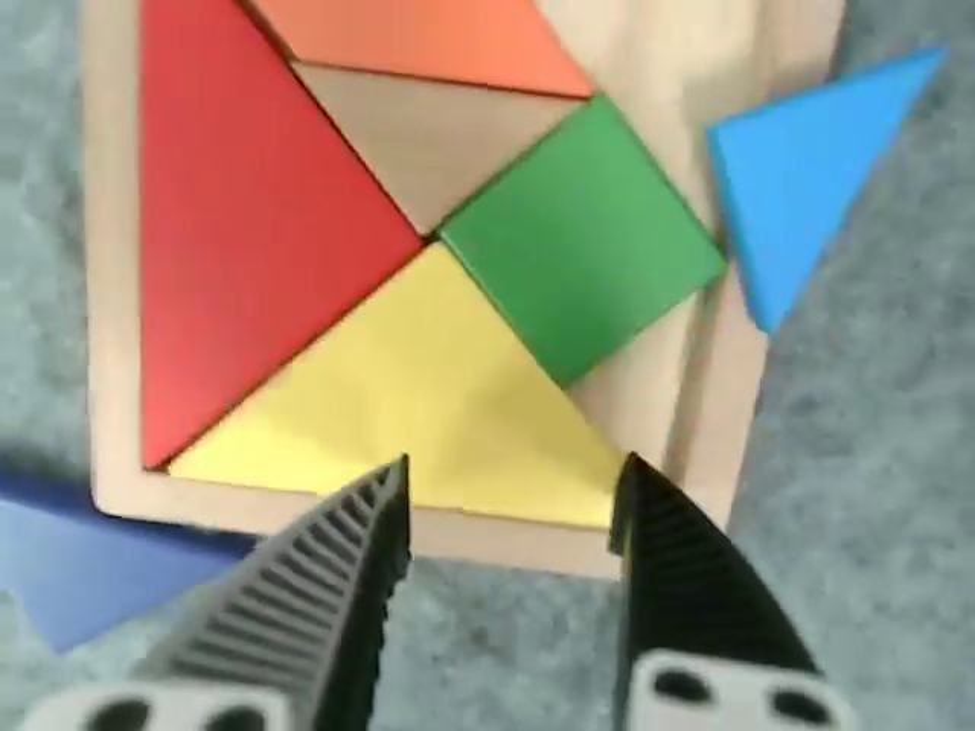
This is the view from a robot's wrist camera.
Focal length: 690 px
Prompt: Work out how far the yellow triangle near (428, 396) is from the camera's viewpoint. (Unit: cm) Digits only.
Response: 13.1

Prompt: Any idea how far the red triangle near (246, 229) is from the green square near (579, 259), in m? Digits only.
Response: 0.060

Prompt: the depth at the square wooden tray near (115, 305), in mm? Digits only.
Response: 128

